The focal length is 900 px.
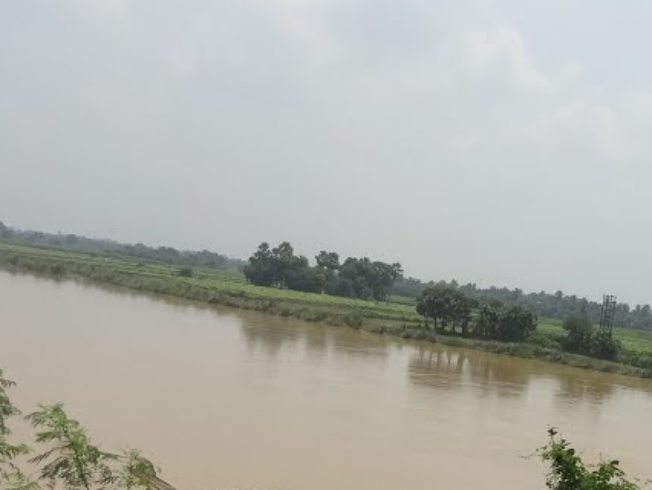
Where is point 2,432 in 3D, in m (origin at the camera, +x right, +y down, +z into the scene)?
(-3.18, 1.93, 9.63)

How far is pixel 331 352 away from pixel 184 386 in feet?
54.1

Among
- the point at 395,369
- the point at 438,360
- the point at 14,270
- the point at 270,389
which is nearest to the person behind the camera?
the point at 270,389

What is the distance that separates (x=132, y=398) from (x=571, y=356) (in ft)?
121

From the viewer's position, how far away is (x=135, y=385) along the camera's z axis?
2571 centimetres

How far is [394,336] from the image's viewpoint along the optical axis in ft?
188

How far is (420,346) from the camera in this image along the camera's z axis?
53.2 meters

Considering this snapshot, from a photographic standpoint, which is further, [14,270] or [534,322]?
[14,270]

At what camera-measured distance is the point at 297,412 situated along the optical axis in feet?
80.8

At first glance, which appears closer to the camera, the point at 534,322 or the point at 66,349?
the point at 66,349

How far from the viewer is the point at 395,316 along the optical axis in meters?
71.4

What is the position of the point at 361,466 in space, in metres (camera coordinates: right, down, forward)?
(0.74, 4.60, 18.44)

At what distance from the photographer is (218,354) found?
3634 centimetres

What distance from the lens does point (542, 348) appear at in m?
56.4

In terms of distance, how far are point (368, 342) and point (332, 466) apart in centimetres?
3369

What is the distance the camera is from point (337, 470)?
58.6ft

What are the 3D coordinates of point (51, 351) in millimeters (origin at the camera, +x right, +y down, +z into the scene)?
(-8562, 3548, 30697)

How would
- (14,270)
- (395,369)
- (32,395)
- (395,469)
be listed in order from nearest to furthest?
(395,469) < (32,395) < (395,369) < (14,270)

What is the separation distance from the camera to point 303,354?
40653 mm

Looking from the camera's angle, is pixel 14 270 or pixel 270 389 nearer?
pixel 270 389

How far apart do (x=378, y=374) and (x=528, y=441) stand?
508 inches

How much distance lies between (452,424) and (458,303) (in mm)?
36865

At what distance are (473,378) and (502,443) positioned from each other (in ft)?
53.0
